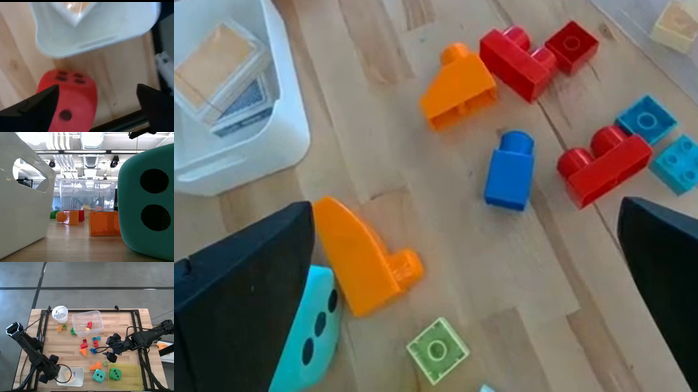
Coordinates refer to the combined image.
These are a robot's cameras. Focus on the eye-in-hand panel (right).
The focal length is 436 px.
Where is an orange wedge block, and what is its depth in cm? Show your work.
Location: (459, 86)
Edges: (419, 103), (486, 65)
Size in pixels = sqrt((486 - 419)^2 + (103 - 65)^2) = 77 px
Real size ≈ 6.4 cm
Distance from the camera = focal length * real size / size in pixels = 436 * 6.4 / 77 = 36.2 cm
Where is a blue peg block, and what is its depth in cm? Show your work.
Location: (508, 170)
Edges: (503, 208), (518, 131)
Size in pixels = sqrt((518 - 503)^2 + (208 - 131)^2) = 78 px
Real size ≈ 6.2 cm
Distance from the camera = focal length * real size / size in pixels = 436 * 6.2 / 78 = 34.7 cm
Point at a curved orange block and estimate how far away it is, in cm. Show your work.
Location: (362, 255)
Edges: (346, 206), (392, 298)
Size in pixels = sqrt((392 - 346)^2 + (298 - 206)^2) = 103 px
Real size ≈ 8.0 cm
Distance from the camera = focal length * real size / size in pixels = 436 * 8.0 / 103 = 33.9 cm
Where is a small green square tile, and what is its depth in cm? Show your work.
Location: (438, 348)
Edges: (417, 367), (458, 334)
Size in pixels = sqrt((458 - 417)^2 + (367 - 334)^2) = 53 px
Real size ≈ 3.6 cm
Distance from the camera = focal length * real size / size in pixels = 436 * 3.6 / 53 = 29.6 cm
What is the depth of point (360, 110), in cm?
40.1
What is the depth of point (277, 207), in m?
0.384
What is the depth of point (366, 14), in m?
0.435
